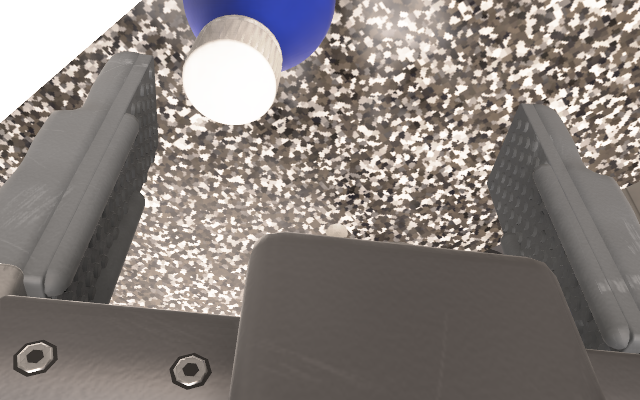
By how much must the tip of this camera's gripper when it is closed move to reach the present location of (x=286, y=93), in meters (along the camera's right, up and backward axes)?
(-0.027, 0.052, -0.237)

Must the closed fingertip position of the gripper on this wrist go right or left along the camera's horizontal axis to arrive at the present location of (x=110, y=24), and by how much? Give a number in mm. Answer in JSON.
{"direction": "left", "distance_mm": 53}

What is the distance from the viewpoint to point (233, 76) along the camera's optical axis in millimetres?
189

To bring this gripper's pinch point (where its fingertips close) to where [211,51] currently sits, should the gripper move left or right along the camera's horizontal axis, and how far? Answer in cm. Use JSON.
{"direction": "left", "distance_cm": 3.9}

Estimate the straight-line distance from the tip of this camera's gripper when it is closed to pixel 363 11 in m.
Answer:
0.223

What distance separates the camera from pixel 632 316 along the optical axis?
0.098m

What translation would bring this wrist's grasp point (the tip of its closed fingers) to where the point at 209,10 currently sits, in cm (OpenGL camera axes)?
(-4.5, 5.0, -5.7)

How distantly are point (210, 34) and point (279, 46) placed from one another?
26 mm

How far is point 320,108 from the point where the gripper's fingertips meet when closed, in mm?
247

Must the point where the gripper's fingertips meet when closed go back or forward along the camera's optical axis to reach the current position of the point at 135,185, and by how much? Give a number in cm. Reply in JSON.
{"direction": "back", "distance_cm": 2.0}

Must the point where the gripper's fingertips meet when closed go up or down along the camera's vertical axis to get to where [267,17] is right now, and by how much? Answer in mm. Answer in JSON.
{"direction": "up", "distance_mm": 46}

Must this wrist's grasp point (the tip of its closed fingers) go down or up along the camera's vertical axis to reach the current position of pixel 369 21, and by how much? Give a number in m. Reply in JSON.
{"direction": "up", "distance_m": 0.091}

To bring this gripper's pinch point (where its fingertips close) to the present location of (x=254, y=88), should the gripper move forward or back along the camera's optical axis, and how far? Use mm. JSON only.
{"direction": "forward", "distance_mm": 35}

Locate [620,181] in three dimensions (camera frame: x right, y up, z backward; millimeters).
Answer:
(224, 14, -428)

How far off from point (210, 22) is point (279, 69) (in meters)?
0.029

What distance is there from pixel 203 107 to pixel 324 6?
0.079 m

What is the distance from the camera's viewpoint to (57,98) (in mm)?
404

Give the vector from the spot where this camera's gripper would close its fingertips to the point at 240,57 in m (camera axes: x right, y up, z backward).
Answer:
(-0.029, 0.025, -0.028)

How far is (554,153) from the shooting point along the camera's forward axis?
134 millimetres

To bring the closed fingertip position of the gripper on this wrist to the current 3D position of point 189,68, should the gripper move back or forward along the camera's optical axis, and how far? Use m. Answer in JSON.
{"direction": "forward", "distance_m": 0.031}
